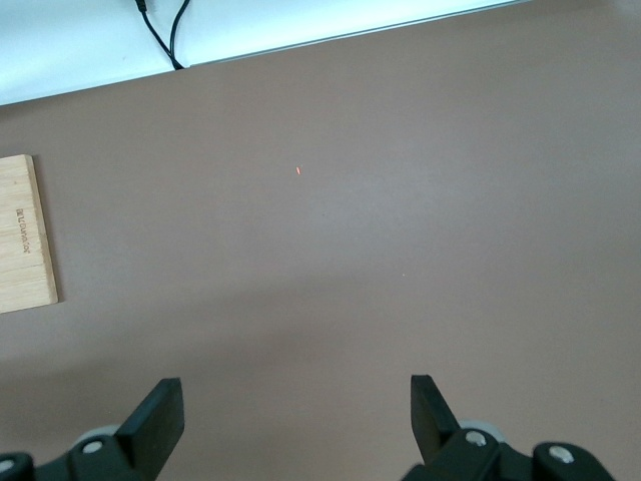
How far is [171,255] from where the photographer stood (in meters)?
0.613

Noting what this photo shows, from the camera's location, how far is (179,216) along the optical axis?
2.010 ft

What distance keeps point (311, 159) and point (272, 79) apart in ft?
0.464

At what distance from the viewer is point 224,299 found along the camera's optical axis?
0.611 m

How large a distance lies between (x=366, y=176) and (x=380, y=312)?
212mm

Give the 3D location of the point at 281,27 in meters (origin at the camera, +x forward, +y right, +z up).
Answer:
(0.609, -0.065, 0.339)

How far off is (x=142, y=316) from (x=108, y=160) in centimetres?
25.4

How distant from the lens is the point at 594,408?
59.8 cm

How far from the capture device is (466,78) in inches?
23.72

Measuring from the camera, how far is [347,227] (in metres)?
0.607

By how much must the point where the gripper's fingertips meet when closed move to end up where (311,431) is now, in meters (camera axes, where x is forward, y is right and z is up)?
(0.444, -0.006, -0.238)

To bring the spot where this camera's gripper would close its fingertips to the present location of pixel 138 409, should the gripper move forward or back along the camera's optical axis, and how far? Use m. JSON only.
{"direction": "back", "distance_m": 0.039}

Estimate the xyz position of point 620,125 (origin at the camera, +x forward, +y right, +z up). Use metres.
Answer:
(0.597, 0.463, 0.181)

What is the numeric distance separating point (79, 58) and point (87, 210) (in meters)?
0.245

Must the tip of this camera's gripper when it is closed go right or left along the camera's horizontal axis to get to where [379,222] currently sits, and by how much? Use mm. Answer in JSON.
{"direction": "right", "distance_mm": 98}

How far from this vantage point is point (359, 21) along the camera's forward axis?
60.6 centimetres

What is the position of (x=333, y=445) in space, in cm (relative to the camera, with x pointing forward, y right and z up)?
(60.7, 1.6, -32.0)

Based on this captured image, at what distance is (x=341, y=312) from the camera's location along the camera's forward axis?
60.7cm

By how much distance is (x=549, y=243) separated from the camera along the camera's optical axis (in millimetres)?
600

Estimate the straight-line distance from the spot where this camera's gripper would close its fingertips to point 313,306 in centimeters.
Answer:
44.6

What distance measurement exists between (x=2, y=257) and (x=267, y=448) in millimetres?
513

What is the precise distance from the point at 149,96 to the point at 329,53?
0.293 meters
